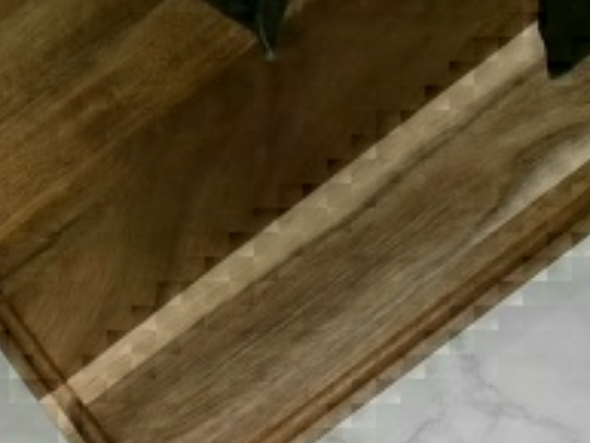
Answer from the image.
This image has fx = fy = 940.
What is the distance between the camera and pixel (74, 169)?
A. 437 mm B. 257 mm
A
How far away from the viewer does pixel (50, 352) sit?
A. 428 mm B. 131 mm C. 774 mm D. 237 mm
A
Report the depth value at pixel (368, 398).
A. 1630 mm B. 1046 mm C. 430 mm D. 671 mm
C
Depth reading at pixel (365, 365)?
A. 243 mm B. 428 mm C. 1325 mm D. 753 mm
B
